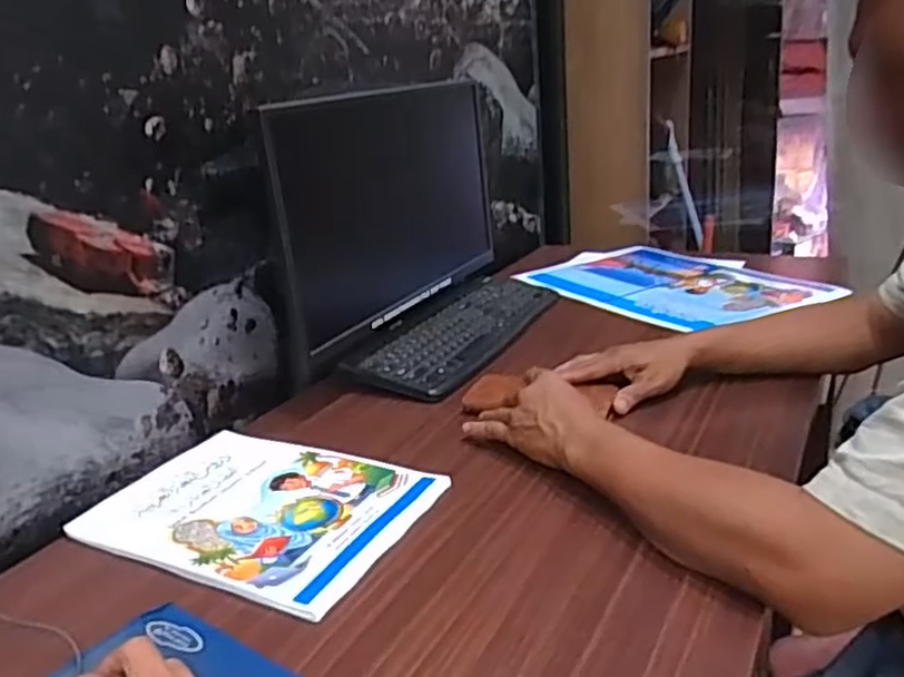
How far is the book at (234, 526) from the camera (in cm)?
71.2
